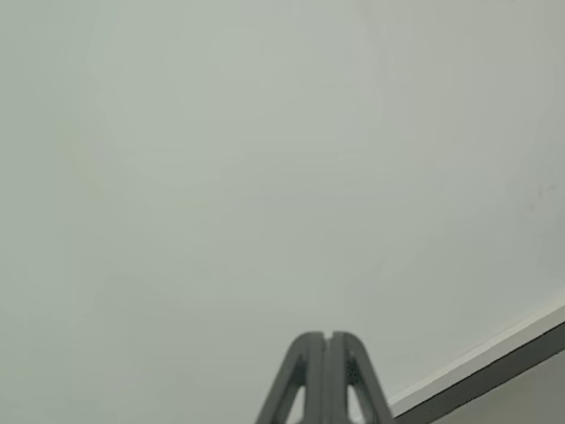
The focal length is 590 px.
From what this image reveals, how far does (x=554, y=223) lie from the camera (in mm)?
680

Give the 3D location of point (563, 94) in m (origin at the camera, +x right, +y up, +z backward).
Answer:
(0.291, 0.123, -0.625)

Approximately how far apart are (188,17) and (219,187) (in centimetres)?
17.4

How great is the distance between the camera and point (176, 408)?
0.818 meters

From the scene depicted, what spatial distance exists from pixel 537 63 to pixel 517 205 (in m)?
0.154

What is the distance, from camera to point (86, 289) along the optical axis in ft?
2.468

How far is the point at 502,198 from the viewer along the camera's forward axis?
0.673 metres

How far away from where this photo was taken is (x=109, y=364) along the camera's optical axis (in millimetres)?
794

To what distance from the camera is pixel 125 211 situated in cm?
70.9

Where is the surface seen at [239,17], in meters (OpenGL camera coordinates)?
(-0.044, 0.187, -0.623)

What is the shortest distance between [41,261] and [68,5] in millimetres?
295

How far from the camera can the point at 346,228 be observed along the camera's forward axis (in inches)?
27.53

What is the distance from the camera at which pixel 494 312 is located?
0.731 meters

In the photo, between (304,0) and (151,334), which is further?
(151,334)

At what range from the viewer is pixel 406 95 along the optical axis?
25.12 inches

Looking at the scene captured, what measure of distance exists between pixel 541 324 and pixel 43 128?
0.626 meters

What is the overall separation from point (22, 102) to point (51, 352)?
325 millimetres

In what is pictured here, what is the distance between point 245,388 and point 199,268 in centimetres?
19.2

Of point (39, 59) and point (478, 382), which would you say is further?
point (478, 382)

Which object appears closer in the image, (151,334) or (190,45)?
(190,45)

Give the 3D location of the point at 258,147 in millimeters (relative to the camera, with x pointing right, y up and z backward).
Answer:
(-29, 68, -670)
